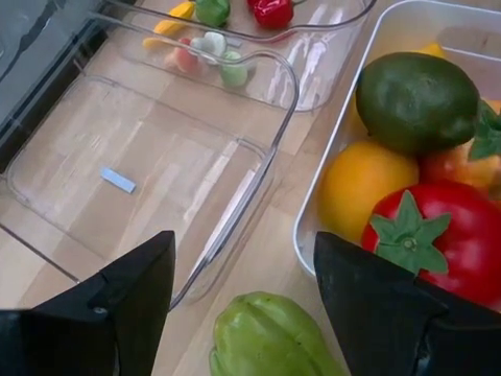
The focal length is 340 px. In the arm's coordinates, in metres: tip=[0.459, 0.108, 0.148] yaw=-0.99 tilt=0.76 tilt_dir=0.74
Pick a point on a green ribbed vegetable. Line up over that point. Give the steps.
Green ribbed vegetable: at (272, 336)
Spot straight below the gripper: (251, 292)
Offset right in the picture ~ 0.010 m
Offset up in the picture ~ -0.026 m
Picture right, in the arm's axes = (cos(yaw), sin(yaw)) = (cos(-0.99), sin(-0.99)) = (0.549, -0.836)
Picture up, in the arm's axes = (-sin(yaw), cos(yaw)) = (0.836, 0.549)
Move = offset right * picture right + offset up * picture up = 0.010 * (0.549, -0.836) + (-0.026) * (0.836, 0.549) = (-0.016, -0.023) m
New position = tip + move = (0.459, 0.108) + (-0.016, -0.023) = (0.443, 0.085) m
Length of the move = sqrt((-0.016)**2 + (-0.023)**2) = 0.028 m
Lined up before the move (within 0.02 m)? 0.028 >= 0.02, so no
